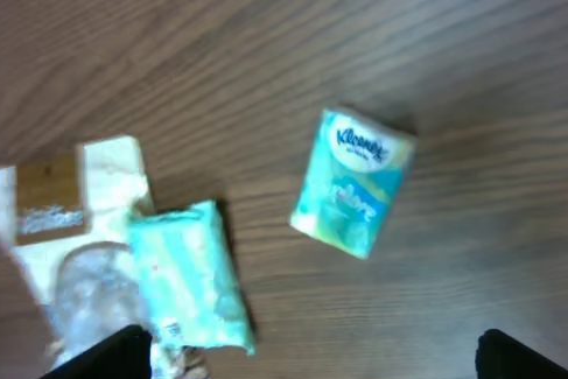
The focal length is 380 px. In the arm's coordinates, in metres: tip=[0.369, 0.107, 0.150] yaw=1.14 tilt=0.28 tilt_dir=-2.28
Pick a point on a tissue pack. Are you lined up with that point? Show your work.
Tissue pack: pixel (351, 183)
Spot straight below the gripper: (382, 197)
Offset right in the picture ≈ -0.017 m
Offset up in the picture ≈ 0.006 m
Picture right, in the arm's axes = (cos(yaw), sin(yaw)) = (cos(1.14), sin(1.14)) = (0.418, 0.909)
Picture up, in the arm's axes = (-sin(yaw), cos(yaw)) = (-0.909, 0.418)
Move = offset right × picture right + offset up × picture up = -0.017 × (0.418, 0.909) + 0.006 × (-0.909, 0.418) = (-0.013, -0.013) m
New position = tip + move = (0.369, 0.107) + (-0.013, -0.013) = (0.356, 0.094) m
Distance to move = √((-0.013)² + (-0.013)²) = 0.018 m
Lined up (within 0.02 m)? 0.018 < 0.02, so yes
